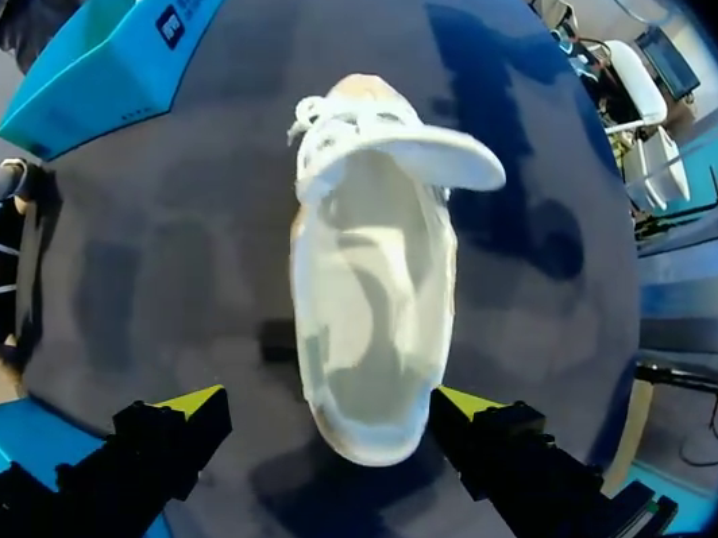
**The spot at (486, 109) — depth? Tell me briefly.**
Its depth is about 276 millimeters.

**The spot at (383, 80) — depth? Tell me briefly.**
Its depth is about 271 millimeters.

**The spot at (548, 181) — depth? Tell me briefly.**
Its depth is about 268 millimeters.

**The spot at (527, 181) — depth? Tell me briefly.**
Its depth is about 265 millimeters.

